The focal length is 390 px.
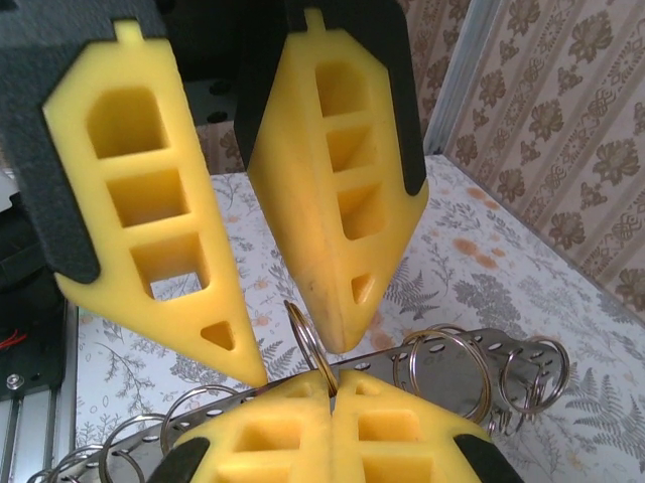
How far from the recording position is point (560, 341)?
1.684 feet

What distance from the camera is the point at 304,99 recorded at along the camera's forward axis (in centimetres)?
7.2

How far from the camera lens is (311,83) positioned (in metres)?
0.073

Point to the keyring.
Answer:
(307, 347)

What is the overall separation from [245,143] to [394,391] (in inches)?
3.13

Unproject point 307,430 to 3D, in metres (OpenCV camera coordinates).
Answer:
(-0.003, 0.032, 0.066)

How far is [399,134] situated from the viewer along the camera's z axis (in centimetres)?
8.1

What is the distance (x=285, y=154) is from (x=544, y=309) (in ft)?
1.901

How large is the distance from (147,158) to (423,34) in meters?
0.818

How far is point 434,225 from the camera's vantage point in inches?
26.35

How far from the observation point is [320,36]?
0.238 ft

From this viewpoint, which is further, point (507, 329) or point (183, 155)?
point (507, 329)

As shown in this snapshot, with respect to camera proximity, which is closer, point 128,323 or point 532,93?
point 128,323

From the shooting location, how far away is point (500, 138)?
78.4cm

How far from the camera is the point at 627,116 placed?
1.882ft

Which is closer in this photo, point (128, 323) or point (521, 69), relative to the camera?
point (128, 323)

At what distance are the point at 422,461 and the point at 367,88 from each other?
66 mm

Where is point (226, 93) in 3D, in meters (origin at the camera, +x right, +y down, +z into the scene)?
(-0.028, -0.042, 0.111)
